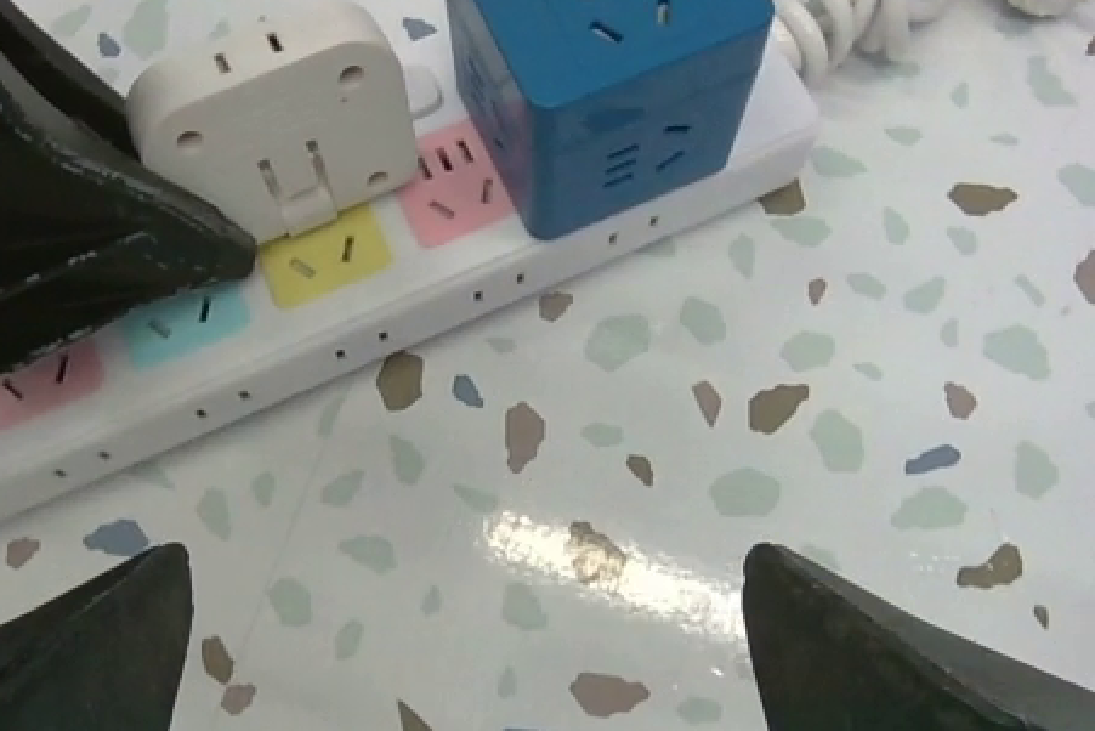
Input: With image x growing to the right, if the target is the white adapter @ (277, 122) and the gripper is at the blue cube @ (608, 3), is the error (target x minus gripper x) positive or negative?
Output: Negative.
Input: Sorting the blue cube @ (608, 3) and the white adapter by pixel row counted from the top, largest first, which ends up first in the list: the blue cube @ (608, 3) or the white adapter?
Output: The white adapter.
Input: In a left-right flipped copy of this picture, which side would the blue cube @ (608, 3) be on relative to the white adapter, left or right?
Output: Left.
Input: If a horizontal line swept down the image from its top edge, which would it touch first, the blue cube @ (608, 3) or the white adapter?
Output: The blue cube.
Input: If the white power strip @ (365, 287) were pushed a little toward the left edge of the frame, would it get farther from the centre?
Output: Yes.
